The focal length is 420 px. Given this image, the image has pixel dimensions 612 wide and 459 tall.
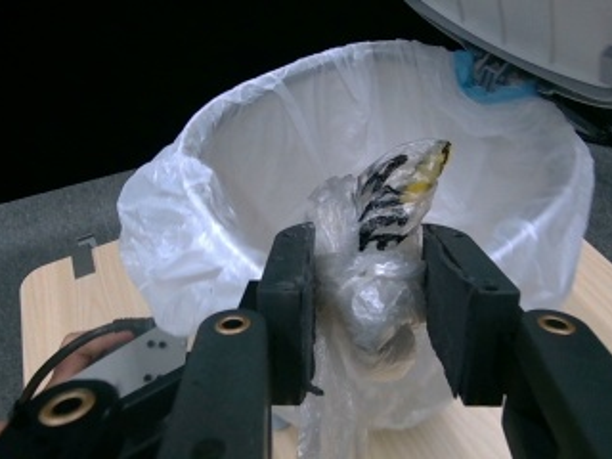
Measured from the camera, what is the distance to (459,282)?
0.079 meters

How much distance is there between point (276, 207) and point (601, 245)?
1277 mm

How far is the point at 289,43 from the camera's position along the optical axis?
1099 mm

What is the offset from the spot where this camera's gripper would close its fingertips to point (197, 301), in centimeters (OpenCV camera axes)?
(-6.5, 2.4, 8.1)

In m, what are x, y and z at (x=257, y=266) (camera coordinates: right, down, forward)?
(-0.020, 0.015, 0.173)

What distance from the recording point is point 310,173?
0.344 metres

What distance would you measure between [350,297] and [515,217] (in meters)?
0.131

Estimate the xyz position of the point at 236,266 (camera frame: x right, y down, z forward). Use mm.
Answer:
(-29, 16, 178)

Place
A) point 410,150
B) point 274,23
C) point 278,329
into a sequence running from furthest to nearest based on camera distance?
point 274,23
point 410,150
point 278,329

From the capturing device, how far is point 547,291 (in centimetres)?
19.5

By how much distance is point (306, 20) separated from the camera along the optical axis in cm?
107.1

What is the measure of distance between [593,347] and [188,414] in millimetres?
62

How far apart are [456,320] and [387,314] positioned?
0.067 ft

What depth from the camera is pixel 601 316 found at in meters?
0.407

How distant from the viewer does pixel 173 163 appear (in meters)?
0.221

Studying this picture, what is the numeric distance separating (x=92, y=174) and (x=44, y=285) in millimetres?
875

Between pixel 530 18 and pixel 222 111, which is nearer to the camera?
pixel 530 18

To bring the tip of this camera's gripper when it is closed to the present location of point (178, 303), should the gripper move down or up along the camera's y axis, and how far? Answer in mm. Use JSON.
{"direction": "down", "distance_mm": 27}

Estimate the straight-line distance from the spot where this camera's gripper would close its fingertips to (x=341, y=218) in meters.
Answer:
0.018

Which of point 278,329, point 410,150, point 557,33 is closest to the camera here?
point 278,329

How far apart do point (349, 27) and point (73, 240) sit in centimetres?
102.9

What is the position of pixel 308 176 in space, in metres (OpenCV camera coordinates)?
(0.003, -0.044, 0.346)

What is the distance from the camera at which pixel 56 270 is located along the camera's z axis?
477 mm

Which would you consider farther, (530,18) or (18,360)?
(18,360)

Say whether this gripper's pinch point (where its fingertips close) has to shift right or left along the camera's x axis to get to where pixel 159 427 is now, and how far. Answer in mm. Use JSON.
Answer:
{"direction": "left", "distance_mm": 39}

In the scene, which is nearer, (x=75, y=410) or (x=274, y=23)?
(x=75, y=410)

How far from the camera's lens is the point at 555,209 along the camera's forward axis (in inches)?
7.35
